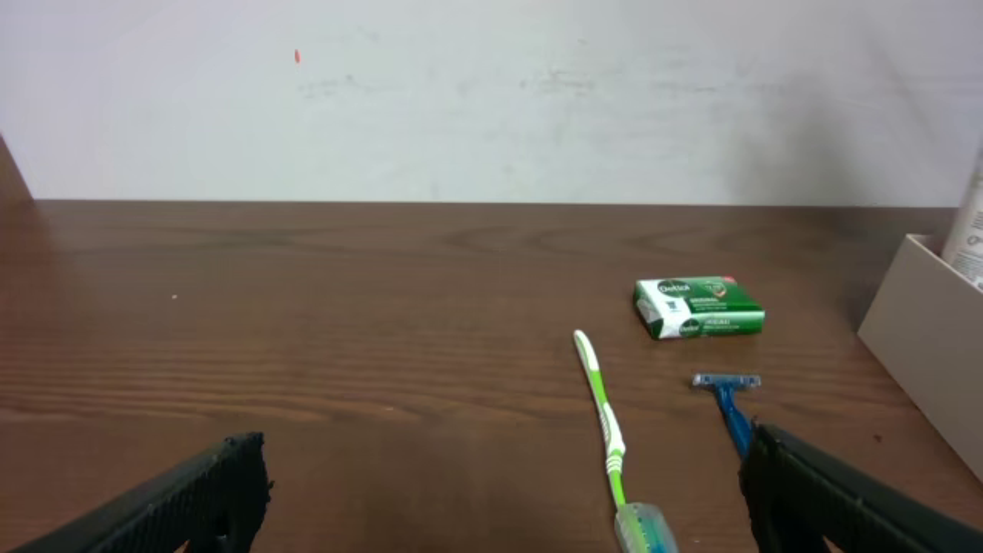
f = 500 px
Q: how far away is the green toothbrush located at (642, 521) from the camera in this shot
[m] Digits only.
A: 0.249
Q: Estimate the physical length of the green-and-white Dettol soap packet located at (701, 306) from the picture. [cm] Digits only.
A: 9.3
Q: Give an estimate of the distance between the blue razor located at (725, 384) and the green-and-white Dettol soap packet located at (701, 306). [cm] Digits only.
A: 6.9
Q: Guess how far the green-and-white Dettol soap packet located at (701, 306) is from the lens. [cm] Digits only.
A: 38.5
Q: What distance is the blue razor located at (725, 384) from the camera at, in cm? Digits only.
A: 33.9
